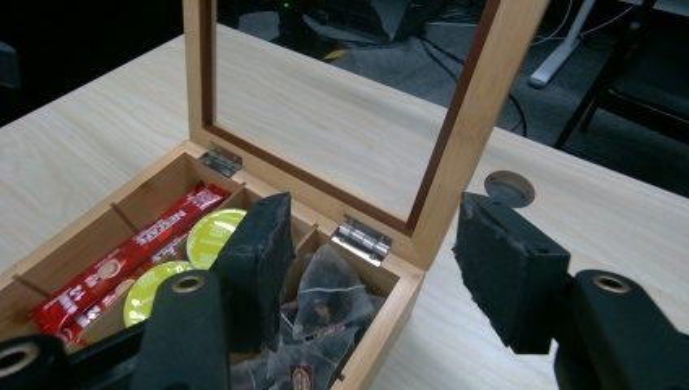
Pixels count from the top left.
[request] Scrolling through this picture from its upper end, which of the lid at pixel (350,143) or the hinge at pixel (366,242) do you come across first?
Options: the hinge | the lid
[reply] the lid
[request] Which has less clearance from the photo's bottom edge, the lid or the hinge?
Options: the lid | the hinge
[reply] the hinge
